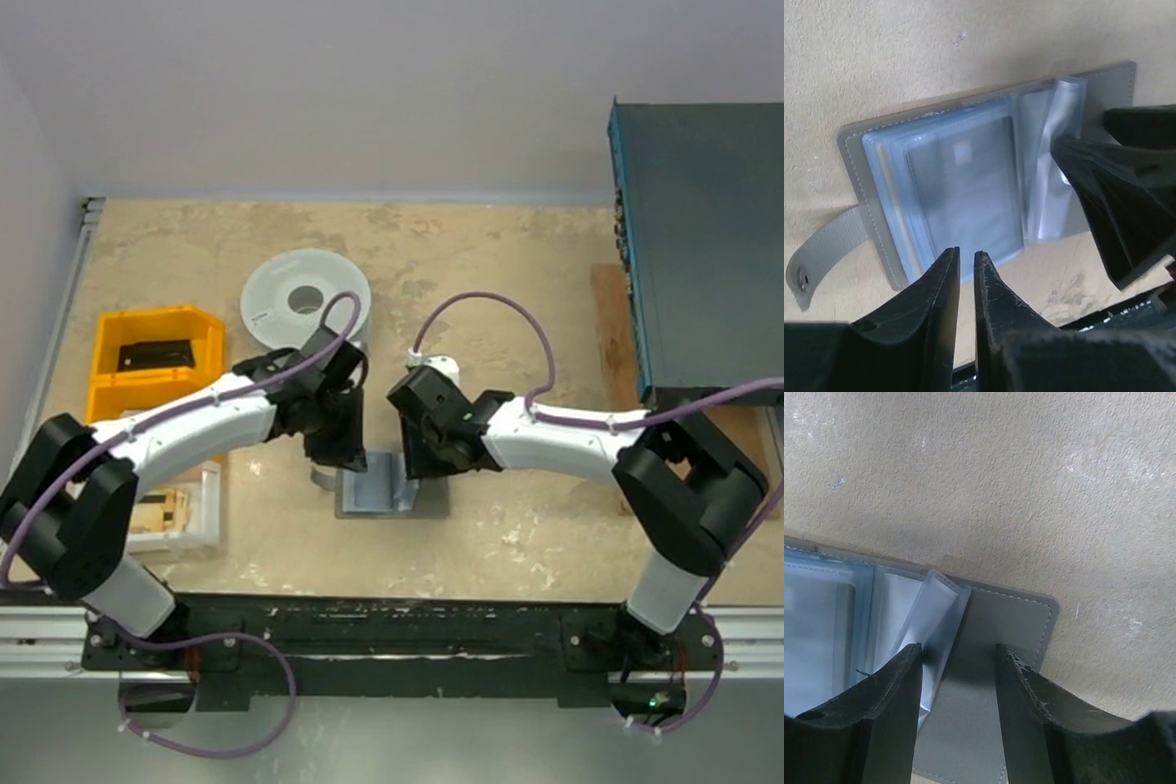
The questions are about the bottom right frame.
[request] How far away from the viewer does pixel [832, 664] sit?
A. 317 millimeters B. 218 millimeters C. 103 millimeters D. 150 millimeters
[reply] D
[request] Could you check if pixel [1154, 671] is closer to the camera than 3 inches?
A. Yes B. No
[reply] B
